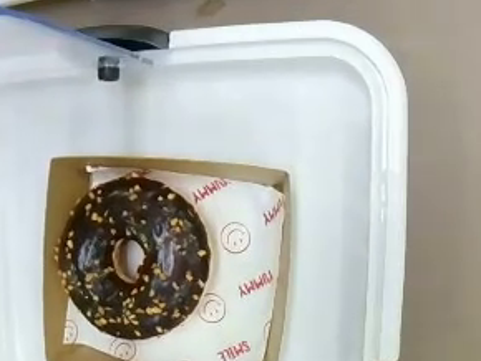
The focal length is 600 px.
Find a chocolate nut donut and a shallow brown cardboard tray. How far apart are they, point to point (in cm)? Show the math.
Chocolate nut donut: at (136, 207), depth ≈ 32.9 cm
Shallow brown cardboard tray: at (70, 171), depth ≈ 34.5 cm
Gap in the image plane ≈ 4.7 cm
Depth gap = 34.5 - 32.9 = 1.6 cm
Straight-line distance = sqrt(gap in the image plane^2 + depth gap^2) = sqrt(4.7^2 + 1.6^2) = 5.0 cm
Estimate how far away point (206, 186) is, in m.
0.34
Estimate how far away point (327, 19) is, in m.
0.31
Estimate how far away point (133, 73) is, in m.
0.34
